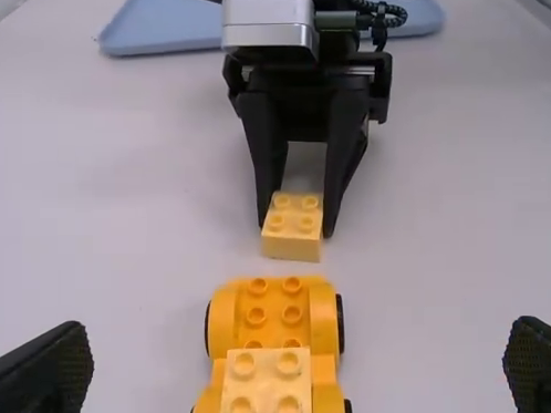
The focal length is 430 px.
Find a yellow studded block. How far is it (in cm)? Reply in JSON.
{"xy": [291, 237], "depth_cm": 23.3}
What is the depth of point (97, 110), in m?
0.382
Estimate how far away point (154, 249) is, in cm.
25.6
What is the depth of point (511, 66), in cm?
40.2
